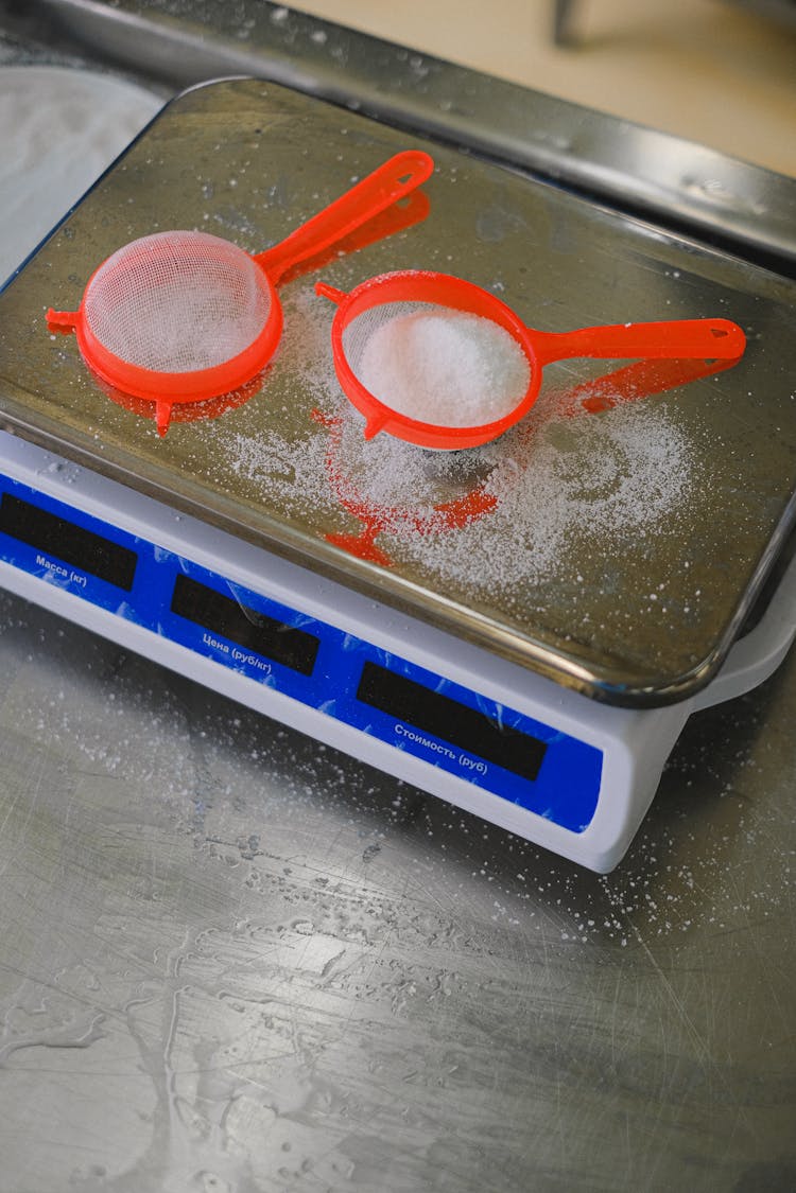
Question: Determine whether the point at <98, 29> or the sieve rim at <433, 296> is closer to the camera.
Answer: The sieve rim at <433, 296> is closer to the camera.

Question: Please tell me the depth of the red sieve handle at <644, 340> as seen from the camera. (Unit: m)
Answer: It's roughly 0.696 meters from the lens.

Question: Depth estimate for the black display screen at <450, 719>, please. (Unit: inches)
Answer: Estimated at 26.5 inches.

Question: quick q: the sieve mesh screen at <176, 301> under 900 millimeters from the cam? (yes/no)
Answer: Yes

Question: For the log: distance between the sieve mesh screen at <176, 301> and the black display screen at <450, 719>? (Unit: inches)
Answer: Looks like 7.3 inches.

